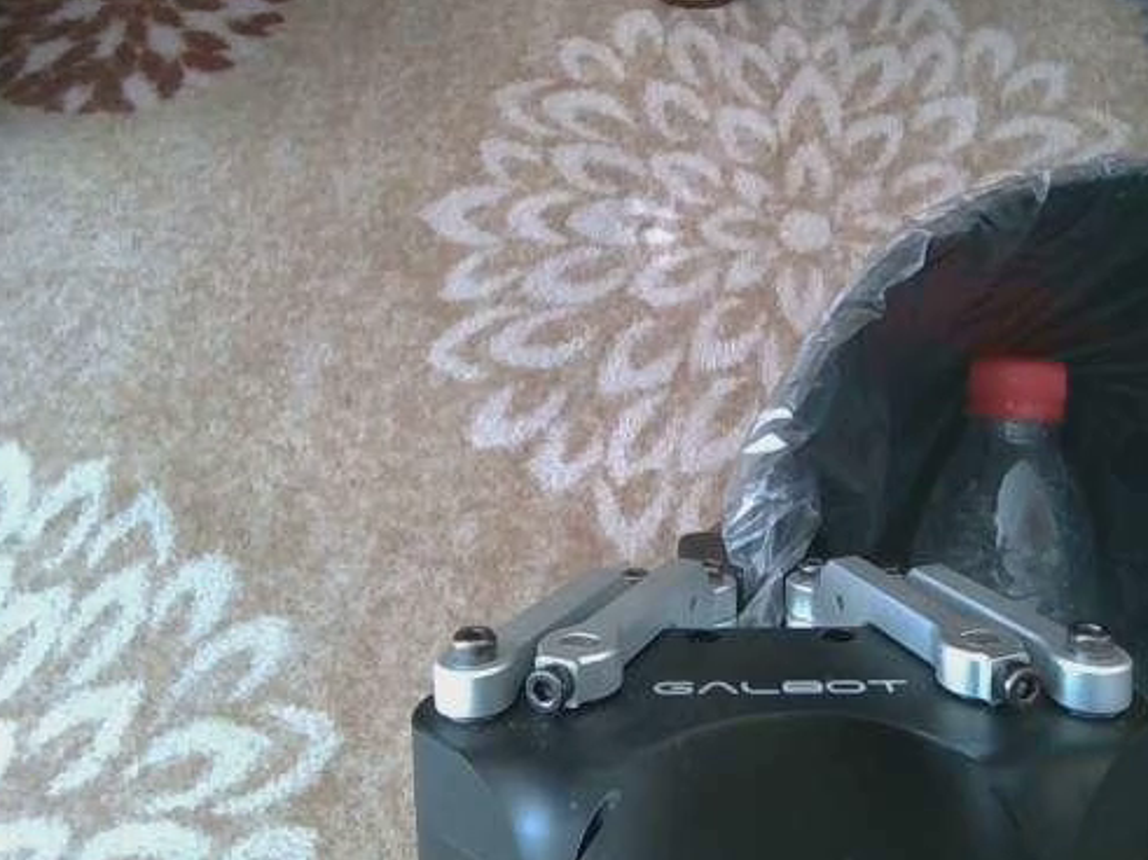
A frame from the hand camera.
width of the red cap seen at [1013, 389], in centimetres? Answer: Approx. 1.7 centimetres.
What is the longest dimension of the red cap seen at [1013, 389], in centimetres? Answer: Approx. 2.6 centimetres.
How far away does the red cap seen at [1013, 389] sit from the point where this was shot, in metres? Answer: Approx. 0.245 metres.
